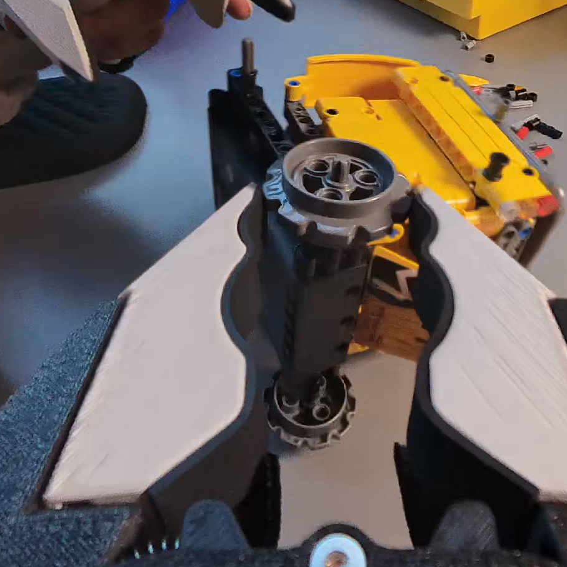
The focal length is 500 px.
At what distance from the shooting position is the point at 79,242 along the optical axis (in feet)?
1.088

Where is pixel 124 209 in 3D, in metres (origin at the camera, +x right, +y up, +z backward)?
(-0.103, 0.051, -0.345)

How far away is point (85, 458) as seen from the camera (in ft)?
0.235

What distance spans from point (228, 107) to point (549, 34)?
35.7 cm

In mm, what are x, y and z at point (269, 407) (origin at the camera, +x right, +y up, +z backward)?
(-4, -48, -207)

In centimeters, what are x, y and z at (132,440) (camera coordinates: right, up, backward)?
(-2.0, -2.1, -7.3)

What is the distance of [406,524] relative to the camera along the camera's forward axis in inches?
7.69

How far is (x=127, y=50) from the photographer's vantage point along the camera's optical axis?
0.875 feet

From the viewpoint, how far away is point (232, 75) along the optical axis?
0.660 feet

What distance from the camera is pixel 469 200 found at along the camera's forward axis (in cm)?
16.9

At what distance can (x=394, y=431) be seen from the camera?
218 millimetres

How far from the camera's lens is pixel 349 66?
21.5 cm

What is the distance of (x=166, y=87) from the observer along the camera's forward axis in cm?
44.3
